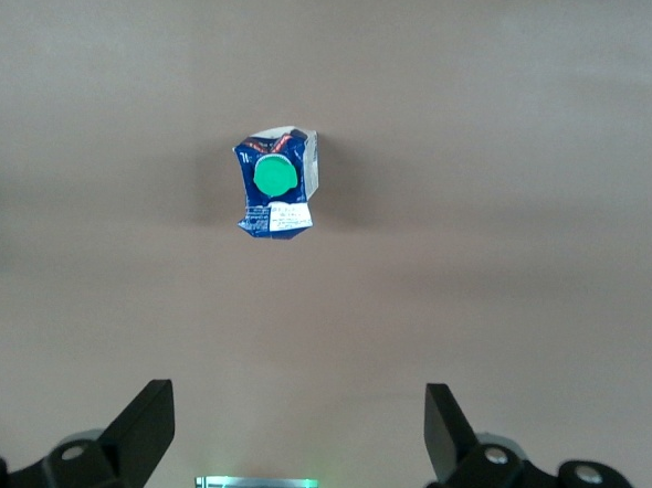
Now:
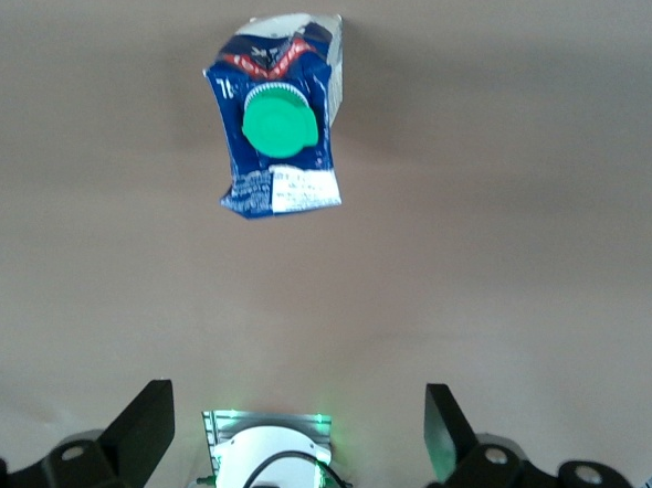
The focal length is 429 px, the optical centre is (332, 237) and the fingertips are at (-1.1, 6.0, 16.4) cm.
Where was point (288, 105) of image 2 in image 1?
[280, 164]
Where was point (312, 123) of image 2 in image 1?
[293, 174]
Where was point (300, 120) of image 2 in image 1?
[286, 173]
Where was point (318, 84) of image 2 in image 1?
[297, 155]
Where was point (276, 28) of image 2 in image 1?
[273, 133]
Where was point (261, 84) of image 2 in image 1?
[265, 155]
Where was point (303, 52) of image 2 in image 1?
[289, 139]
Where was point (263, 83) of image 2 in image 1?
[266, 154]
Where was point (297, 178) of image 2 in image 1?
[285, 209]
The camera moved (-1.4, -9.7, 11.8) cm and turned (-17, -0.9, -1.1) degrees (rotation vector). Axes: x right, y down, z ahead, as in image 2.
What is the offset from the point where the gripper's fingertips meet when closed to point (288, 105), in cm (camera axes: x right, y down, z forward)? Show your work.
Same point in image 1: (280, 164)
Lens distortion: small
With the camera's turn undone = (280, 164) rotated by (17, 0.9, 1.1) degrees = (285, 21)
Disparity in y = 21 - 105 = -84 px
Pixels from centre = 21 - 237 = -216 px
Depth = (focal length * move down - pixels from centre * move ahead) / disparity = (429 * (-9.7) - (-216) * 11.8) / (-84) = (-4161.3 - (-2548.8)) / (-84) = -1612.5 / (-84) = 19.2 cm
Right of the camera = (x - centre x) * depth / focal length = (288 - 332) * 19.2 / 429 = -2.0 cm
Down from the camera = (y - centre y) * depth / focal length = (105 - 237) * 19.2 / 429 = -5.9 cm
Offset = (right, down, depth) - fingertips = (-2.0, -5.9, 19.2) - (-1.1, 6.0, 16.4) = (-0.9, -11.9, 2.8) cm
Would closing now pinch that exact spot? no
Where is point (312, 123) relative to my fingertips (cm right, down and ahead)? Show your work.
Same point in image 1: (293, 174)
Lens distortion: small
With the camera's turn undone = (293, 174) rotated by (17, 0.9, 1.1) degrees = (299, 33)
Disparity in y = 33 - 123 = -90 px
Pixels from centre = 33 - 237 = -204 px
Depth = (focal length * move down - pixels from centre * move ahead) / disparity = (429 * (-9.7) - (-204) * 11.8) / (-90) = (-4161.3 - (-2407.2)) / (-90) = -1754.1 / (-90) = 19.5 cm
Right of the camera = (x - centre x) * depth / focal length = (312 - 332) * 19.5 / 429 = -0.9 cm
Down from the camera = (y - centre y) * depth / focal length = (123 - 237) * 19.5 / 429 = -5.2 cm
Offset = (right, down, depth) - fingertips = (-0.9, -5.2, 19.5) - (-1.1, 6.0, 16.4) = (0.2, -11.2, 3.1) cm
Would closing now pinch that exact spot? no
